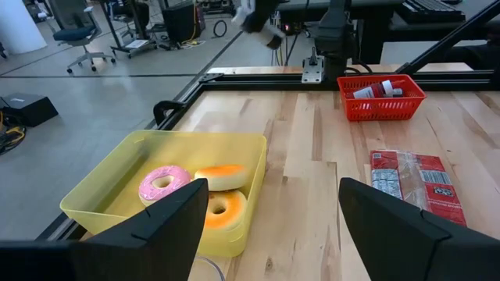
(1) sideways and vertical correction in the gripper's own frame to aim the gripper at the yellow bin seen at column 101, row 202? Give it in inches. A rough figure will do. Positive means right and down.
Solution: (-10, 7)
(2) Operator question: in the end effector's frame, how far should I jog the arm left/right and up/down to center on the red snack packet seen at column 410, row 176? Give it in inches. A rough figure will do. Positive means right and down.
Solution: (9, 5)
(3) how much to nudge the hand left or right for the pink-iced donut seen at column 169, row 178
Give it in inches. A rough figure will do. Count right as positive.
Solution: -6
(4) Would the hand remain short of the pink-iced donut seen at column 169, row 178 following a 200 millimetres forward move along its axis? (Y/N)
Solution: Y.
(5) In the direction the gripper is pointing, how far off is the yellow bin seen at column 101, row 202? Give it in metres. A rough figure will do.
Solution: 0.24
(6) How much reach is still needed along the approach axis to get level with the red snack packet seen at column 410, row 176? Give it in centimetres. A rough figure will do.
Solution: 24
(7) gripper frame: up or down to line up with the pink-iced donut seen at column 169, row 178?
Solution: down
